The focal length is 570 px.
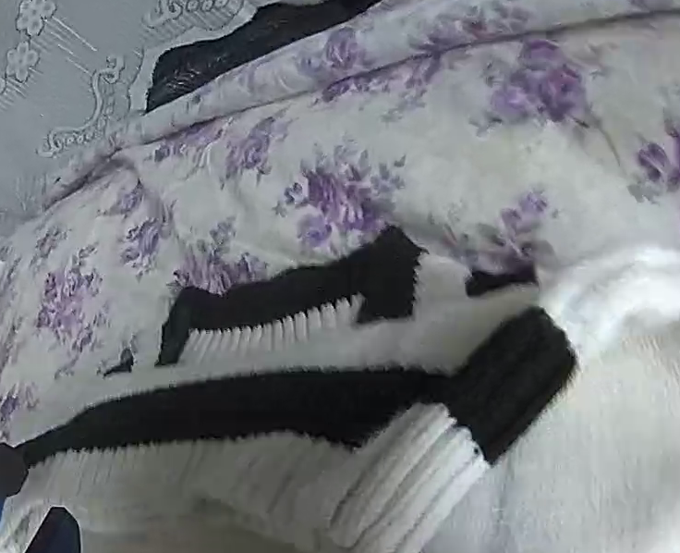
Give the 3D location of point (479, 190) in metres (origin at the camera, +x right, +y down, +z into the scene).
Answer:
(0.049, -0.031, 0.195)

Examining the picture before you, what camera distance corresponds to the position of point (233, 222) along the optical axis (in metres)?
0.284

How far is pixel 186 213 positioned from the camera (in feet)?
1.034

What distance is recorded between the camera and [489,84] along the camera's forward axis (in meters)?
0.209

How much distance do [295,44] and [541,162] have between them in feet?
0.578

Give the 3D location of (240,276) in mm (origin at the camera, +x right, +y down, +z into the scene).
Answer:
(-47, 0, 267)

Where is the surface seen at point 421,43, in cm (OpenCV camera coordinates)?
(3.9, -10.2, 23.4)

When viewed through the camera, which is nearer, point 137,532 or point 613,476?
point 613,476

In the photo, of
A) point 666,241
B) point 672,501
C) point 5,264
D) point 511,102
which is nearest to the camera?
point 672,501

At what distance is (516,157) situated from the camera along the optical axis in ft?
0.622

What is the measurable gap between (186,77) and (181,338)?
0.318 m

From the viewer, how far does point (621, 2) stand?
0.544 feet

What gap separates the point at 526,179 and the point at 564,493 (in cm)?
10.4

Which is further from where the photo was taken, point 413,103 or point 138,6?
point 138,6

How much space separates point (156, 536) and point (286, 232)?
0.142 metres

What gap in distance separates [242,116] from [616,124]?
8.77 inches

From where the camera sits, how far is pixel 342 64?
26.8 cm

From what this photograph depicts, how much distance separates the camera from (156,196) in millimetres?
360

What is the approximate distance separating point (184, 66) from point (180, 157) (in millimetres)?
178

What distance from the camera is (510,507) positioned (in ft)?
0.412

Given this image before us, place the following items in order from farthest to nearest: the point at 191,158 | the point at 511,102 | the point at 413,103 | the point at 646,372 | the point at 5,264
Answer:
the point at 5,264, the point at 191,158, the point at 413,103, the point at 511,102, the point at 646,372

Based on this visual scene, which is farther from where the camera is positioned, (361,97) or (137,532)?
(361,97)

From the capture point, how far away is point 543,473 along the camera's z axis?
12.7cm
